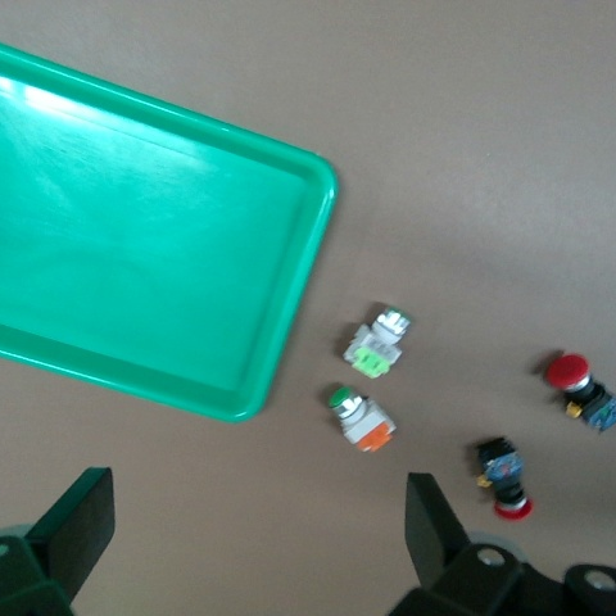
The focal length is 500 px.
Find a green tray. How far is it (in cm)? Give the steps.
Position in the image: (100, 234)
Edge pixels: (41, 367), (137, 93)
Span in pixels = √((137 − 41)² + (367 − 93)²) = 290 px
Real span ≈ 25.0 cm
Distance = focal length × real span ÷ span in pixels = 500 × 25.0 ÷ 290 = 43.1 cm
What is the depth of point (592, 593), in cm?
9.2
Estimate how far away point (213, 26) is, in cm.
39.2
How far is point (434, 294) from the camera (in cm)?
46.5
